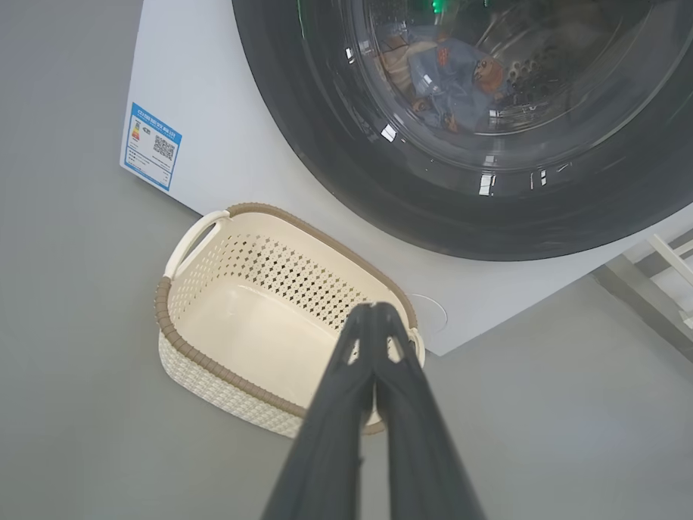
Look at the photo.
Question: Which sits further from the lens, the spot at x=641, y=398 or the spot at x=212, y=14? Reply in plain English.
Answer: The more distant is the spot at x=641, y=398.

Question: Q: distance between the spot at x=210, y=367 and the spot at x=170, y=460? Reply in plain English.
Answer: Around 5.3 inches.

Question: From the camera, how far is the spot at x=237, y=477? Reply in plain English.
Answer: It's about 16.0 inches away.

Question: When you look at this photo, can you tell me which of the two, the spot at x=123, y=384 or the spot at x=486, y=297, is positioned farther away from the camera that took it? Reply in plain English.
Answer: The spot at x=486, y=297, by depth.

Question: What's the distance from my viewpoint to the spot at x=210, y=367? Reply in plain English.
Answer: Somewhere near 13.2 inches.

Question: how far the spot at x=212, y=14 from the spot at x=486, y=297
Reply in plain English.
Answer: approx 18.4 inches

